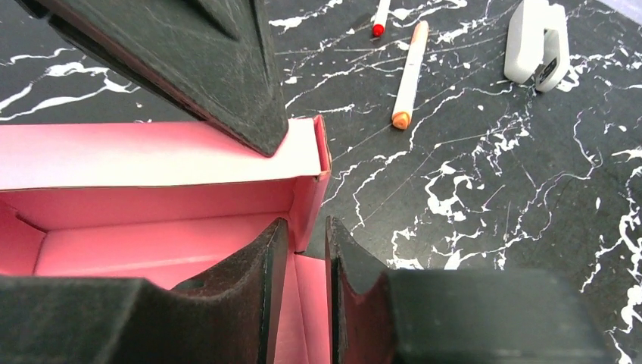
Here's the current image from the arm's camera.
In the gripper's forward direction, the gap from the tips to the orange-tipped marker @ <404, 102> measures 10.8 cm.
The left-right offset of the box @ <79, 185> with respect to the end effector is 6.2 cm left.
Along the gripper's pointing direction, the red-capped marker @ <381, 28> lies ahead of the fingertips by 19.4 cm.
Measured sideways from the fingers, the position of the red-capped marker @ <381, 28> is 6.1 cm right.
